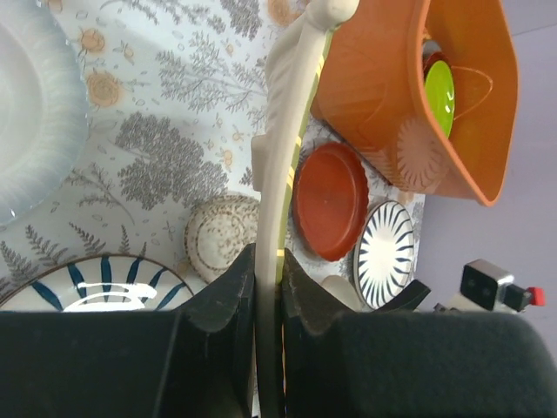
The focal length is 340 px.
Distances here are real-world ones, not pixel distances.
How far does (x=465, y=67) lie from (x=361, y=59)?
0.36 m

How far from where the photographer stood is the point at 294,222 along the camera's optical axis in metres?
0.46

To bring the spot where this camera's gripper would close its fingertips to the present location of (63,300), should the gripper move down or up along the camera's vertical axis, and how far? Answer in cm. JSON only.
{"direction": "down", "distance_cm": 5.4}

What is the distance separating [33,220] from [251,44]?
290 millimetres

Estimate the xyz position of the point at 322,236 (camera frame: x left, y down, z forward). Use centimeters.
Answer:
(-7.6, 3.6, 51.2)

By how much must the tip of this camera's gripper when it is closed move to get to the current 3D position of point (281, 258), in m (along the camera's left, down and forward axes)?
(-0.004, -0.003, -0.041)

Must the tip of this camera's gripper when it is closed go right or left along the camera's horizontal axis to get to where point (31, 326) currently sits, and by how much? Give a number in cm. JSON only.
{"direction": "left", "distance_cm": 2.2}

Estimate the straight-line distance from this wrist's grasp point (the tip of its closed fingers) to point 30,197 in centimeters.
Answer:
18.5

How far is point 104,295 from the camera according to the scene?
0.30 meters

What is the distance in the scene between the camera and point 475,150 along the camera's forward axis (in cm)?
61.8

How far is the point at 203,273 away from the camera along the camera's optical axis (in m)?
0.36

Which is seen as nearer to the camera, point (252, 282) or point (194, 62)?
point (252, 282)

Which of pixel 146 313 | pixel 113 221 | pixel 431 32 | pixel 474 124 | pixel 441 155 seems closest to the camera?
pixel 146 313

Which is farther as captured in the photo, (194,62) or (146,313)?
(194,62)

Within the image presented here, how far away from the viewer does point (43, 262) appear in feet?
0.89

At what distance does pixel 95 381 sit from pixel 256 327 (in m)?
0.08

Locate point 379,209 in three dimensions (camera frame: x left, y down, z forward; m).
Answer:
(-0.191, -0.005, 0.608)

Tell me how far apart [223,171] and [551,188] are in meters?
0.64

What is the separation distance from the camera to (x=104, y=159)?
29.6 cm

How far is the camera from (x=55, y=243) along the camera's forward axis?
0.27m

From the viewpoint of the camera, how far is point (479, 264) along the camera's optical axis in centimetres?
35.8

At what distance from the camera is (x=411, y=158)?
47.0 centimetres

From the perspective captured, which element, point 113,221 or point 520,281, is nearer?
point 113,221

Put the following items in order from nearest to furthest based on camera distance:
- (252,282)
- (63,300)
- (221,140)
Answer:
(252,282)
(63,300)
(221,140)

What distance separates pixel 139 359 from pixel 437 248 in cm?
83.6

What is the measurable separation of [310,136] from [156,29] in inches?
9.40

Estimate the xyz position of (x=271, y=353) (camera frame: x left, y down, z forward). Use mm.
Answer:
(0, 43, 104)
